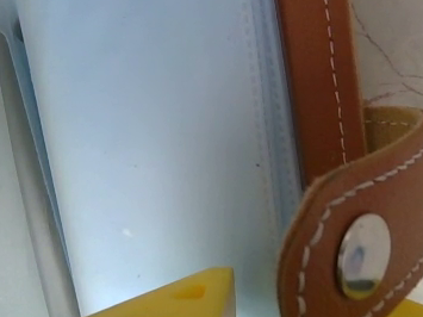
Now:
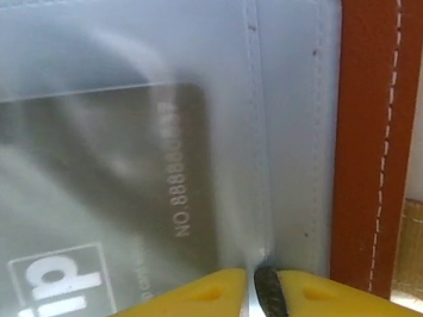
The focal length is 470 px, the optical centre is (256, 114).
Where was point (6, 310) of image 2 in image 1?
out of view
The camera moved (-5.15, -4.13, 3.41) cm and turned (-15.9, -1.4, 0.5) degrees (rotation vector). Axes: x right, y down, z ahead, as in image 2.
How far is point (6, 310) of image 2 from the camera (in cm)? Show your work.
In image 1: out of view, so can't triangulate
Depth by eye ≈ 9.6 cm
